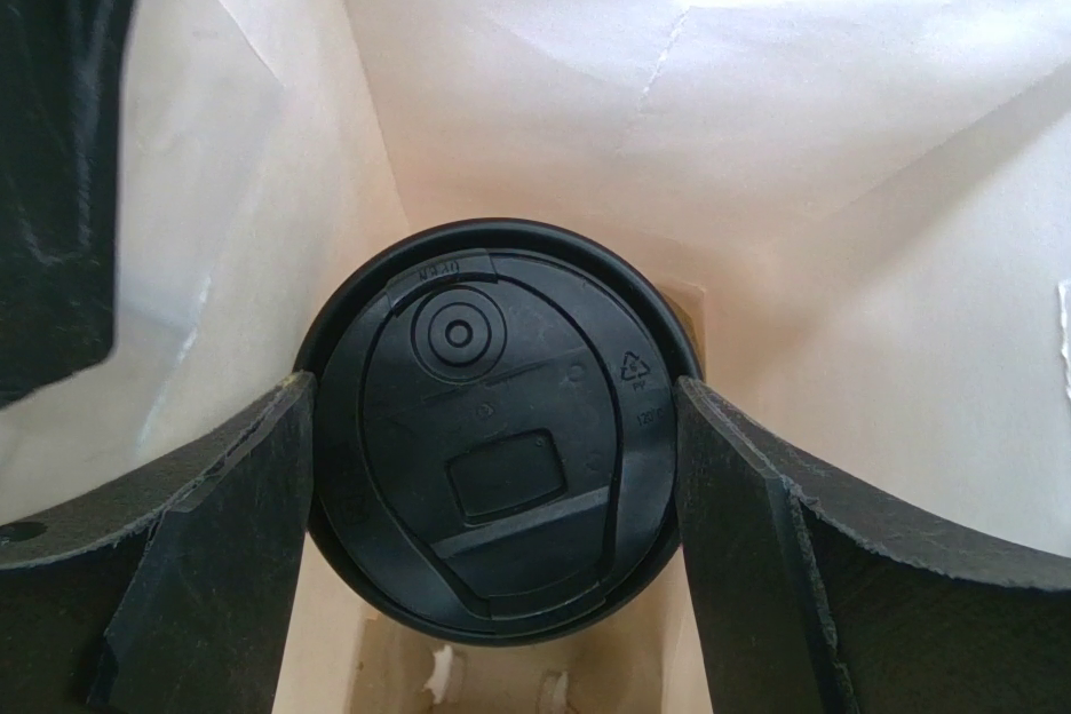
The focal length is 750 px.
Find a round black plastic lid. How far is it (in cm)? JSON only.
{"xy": [499, 355], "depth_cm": 14.0}
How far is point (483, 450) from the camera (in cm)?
14.1
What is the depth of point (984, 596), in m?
0.05
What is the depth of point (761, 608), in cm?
9.8
